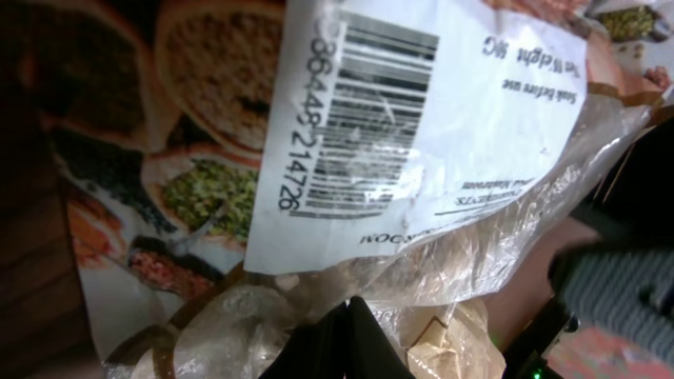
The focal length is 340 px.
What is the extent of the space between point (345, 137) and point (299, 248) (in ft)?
0.095

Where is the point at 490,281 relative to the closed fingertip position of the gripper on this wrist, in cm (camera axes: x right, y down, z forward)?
(5.1, -0.4, 1.7)

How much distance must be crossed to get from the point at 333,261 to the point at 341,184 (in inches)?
0.94

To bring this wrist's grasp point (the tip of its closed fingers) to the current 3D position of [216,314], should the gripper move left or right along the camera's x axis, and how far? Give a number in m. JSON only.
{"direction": "left", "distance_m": 0.030}

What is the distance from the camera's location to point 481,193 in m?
0.081

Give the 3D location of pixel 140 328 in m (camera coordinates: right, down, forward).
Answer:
(-0.042, 0.030, 0.072)

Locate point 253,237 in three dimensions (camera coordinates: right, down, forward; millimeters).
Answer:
(-18, 10, 72)

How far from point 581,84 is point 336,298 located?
80 millimetres

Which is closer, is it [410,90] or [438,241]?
[410,90]

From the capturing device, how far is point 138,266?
6.4cm

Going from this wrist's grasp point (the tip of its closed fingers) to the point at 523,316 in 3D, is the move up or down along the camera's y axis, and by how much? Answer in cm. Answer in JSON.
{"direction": "down", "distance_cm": 10.6}

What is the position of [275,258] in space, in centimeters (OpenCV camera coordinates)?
(-1.4, 1.5, 7.8)

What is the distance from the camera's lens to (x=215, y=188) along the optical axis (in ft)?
0.209

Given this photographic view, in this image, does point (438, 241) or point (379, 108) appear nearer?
point (379, 108)

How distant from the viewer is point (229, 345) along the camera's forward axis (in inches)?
3.58

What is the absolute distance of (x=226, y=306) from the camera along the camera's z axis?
8.5cm

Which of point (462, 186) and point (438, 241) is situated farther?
point (438, 241)

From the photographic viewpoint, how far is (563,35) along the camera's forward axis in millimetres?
73

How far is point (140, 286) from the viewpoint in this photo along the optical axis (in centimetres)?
6.7

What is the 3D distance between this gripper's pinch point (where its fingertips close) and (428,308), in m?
0.038

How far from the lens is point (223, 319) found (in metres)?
0.088

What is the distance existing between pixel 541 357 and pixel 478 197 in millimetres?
452

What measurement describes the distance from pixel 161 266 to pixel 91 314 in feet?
0.048

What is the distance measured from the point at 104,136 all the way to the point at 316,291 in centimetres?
5.9

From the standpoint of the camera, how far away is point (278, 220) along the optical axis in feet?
0.232
